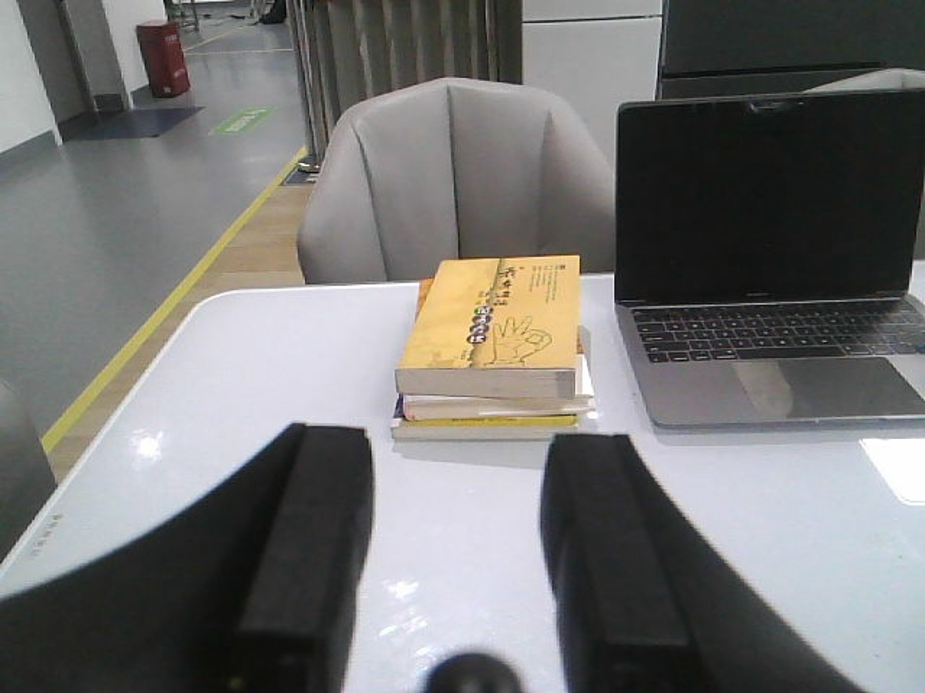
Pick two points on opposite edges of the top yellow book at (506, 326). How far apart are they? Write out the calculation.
Physical size: about 14.5 cm
Endpoints: (414, 326), (577, 326)
Size in the image = 577 - 414 = 163 px
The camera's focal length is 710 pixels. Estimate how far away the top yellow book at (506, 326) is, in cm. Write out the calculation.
Distance from the camera = focal length * physical size / size in the image = 710 * 14.5 / 163 = 63.2 cm
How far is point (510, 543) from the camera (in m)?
0.489
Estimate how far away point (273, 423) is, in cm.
62.7
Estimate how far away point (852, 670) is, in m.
0.393
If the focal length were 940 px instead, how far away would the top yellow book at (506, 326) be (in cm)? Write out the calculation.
Distance from the camera = focal length * physical size / size in the image = 940 * 14.5 / 163 = 83.6 cm
